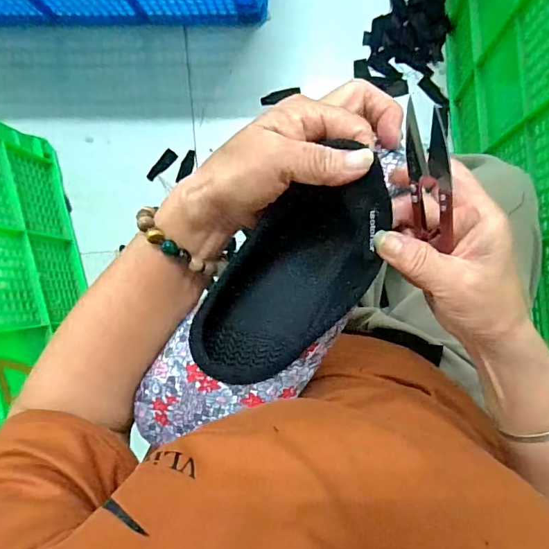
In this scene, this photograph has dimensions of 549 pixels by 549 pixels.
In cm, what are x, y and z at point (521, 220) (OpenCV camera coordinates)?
(24.6, -5.3, 42.0)

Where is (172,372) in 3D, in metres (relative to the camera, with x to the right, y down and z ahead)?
(-0.067, 0.066, 0.297)

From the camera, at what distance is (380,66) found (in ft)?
3.01

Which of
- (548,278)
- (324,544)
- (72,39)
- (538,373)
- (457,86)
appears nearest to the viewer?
(324,544)

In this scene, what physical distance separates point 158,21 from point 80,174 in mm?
351

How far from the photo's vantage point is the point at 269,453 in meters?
0.22

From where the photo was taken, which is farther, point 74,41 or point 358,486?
point 74,41

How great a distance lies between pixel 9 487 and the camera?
226mm

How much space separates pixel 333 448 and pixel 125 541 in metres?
0.11

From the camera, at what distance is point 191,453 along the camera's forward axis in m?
0.21

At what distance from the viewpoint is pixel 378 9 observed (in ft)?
3.01

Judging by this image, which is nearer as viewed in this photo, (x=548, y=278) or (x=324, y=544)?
(x=324, y=544)

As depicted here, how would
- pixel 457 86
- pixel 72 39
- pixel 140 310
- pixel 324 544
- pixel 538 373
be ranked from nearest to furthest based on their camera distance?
pixel 324 544, pixel 538 373, pixel 140 310, pixel 457 86, pixel 72 39

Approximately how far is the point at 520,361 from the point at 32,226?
0.82 m

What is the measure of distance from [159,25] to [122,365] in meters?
0.89

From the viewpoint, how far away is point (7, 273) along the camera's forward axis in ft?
2.38

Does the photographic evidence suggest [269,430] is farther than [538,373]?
No

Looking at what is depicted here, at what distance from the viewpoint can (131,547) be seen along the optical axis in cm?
16.9

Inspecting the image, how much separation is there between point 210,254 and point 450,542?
8.28 inches

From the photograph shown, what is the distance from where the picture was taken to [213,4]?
89.1cm

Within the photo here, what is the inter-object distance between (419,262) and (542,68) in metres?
0.47

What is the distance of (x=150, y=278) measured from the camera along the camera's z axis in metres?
0.29

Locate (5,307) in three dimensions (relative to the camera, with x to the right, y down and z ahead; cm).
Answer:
(-39.1, 5.2, 69.1)
